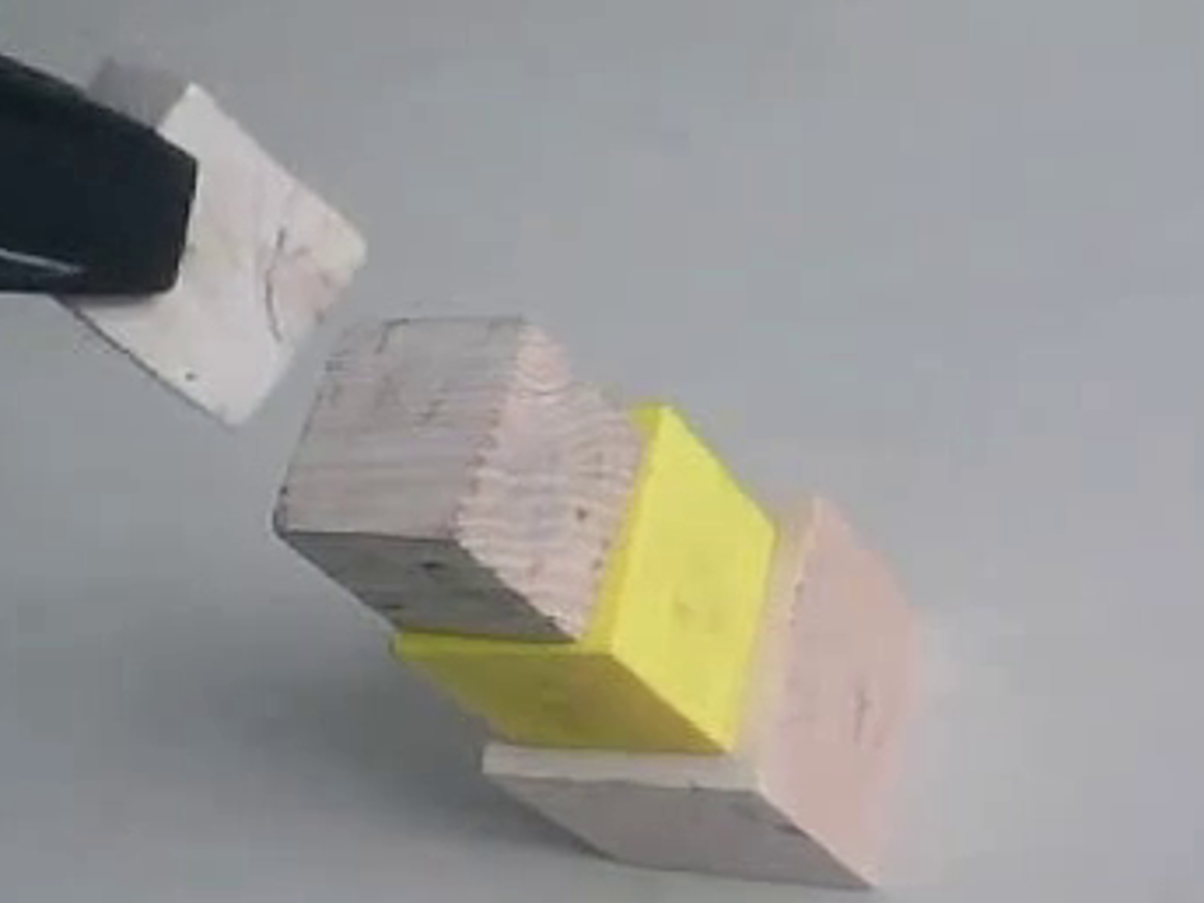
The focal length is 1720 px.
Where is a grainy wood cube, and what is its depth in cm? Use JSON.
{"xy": [456, 491], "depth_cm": 32.5}
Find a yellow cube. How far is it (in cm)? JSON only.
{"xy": [652, 677], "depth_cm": 37.1}
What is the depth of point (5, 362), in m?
0.75
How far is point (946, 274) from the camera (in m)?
0.53
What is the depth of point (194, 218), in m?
0.31
